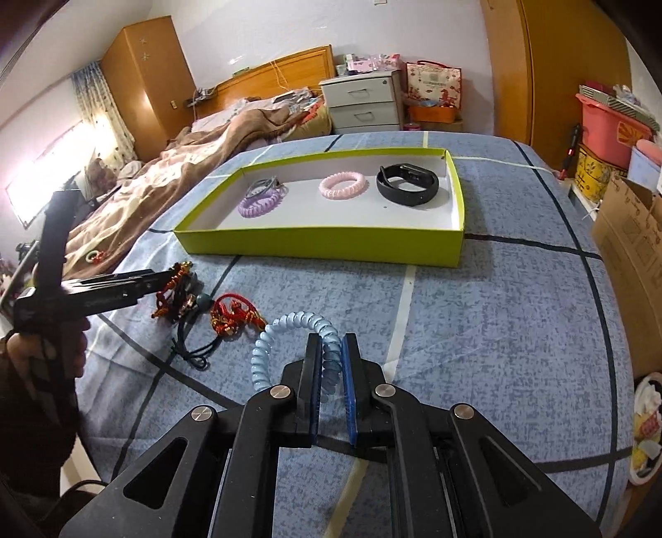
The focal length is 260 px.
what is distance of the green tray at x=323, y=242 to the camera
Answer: 182 mm.
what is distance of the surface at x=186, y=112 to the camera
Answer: 1739 mm.
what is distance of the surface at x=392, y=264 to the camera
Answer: 179 mm.
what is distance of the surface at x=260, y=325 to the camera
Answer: 165 mm.
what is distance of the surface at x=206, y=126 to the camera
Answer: 1600 mm.
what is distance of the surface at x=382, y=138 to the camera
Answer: 360 mm.
